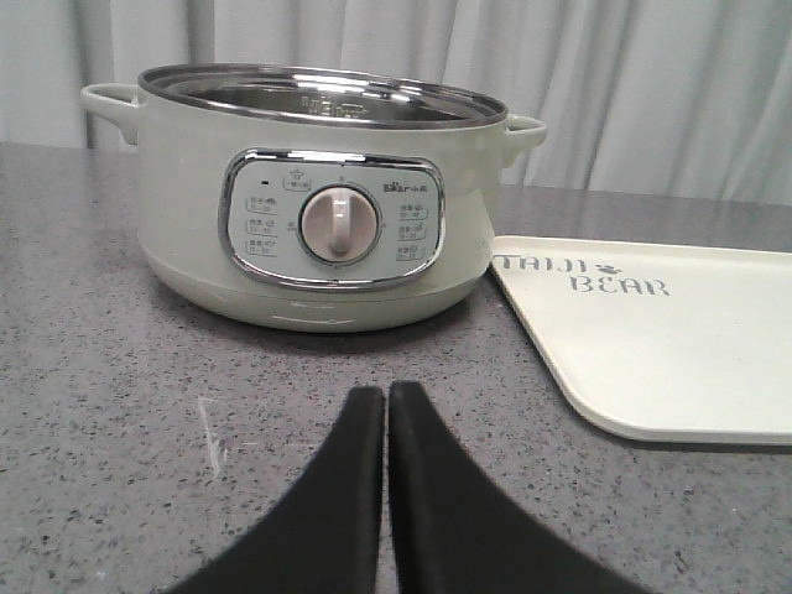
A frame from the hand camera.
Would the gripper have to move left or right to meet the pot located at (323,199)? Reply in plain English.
With the gripper as reference, the pot located at (323,199) sits to the left.

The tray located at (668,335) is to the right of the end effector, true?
Yes.

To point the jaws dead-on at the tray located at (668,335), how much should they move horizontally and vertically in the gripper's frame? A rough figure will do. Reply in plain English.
The sideways and vertical offset from the gripper's axis to the tray located at (668,335) is 20 centimetres to the right and 12 centimetres down.

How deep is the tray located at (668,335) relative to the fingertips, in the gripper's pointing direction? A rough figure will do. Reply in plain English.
The approach-axis offset between the TCP and the tray located at (668,335) is 26 centimetres.

